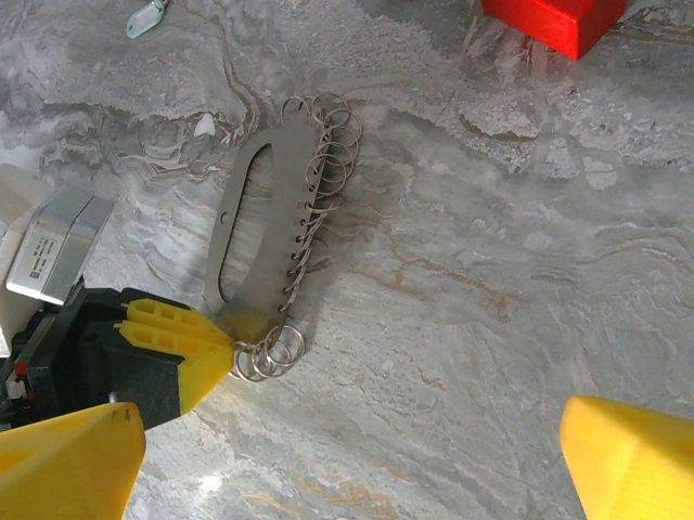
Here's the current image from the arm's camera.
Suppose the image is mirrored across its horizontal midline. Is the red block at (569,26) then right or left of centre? Right.
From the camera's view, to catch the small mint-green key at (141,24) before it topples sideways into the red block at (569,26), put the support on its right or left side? Right.
